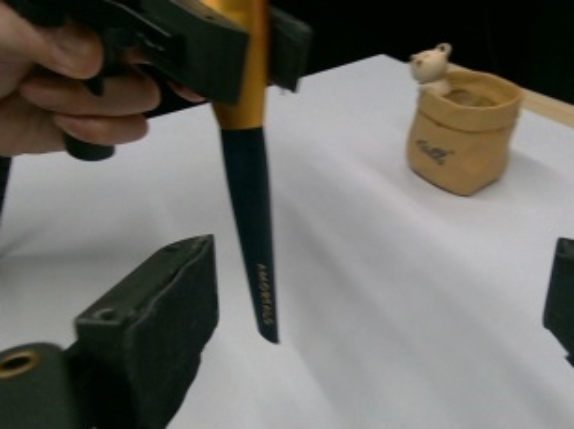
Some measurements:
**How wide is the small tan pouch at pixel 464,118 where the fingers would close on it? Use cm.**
7.5

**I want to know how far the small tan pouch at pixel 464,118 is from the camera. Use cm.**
29.0

